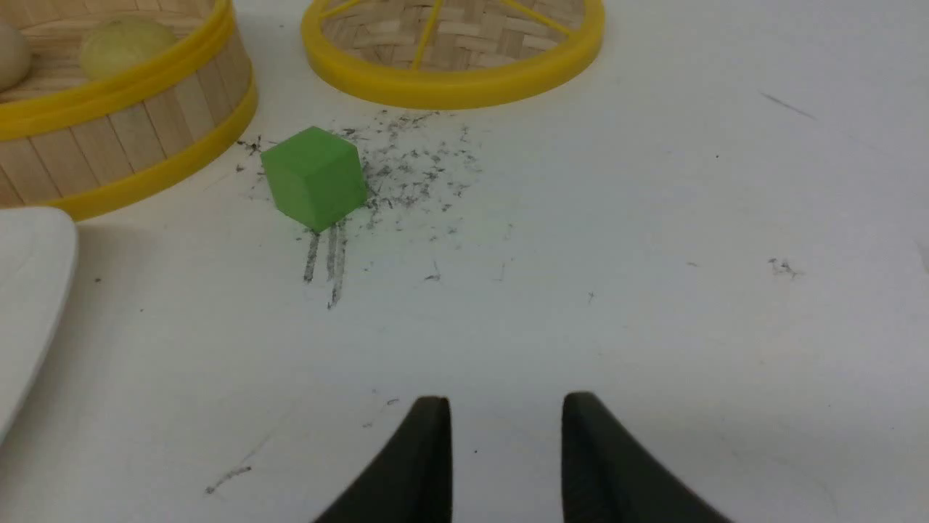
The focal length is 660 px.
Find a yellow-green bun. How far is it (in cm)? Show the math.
Location: (124, 45)
Edges: (79, 64), (164, 24)
Size in the image = √((164 - 79)² + (64 - 24)²) = 94 px
True size ≈ 5.1 cm
Depth = focal length × true size / size in the image = 660 × 5.1 / 94 = 35.8 cm
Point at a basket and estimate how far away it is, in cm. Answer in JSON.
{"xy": [109, 145], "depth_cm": 33.1}
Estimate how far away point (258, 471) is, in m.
0.23
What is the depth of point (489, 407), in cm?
25.0
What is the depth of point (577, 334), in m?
0.28
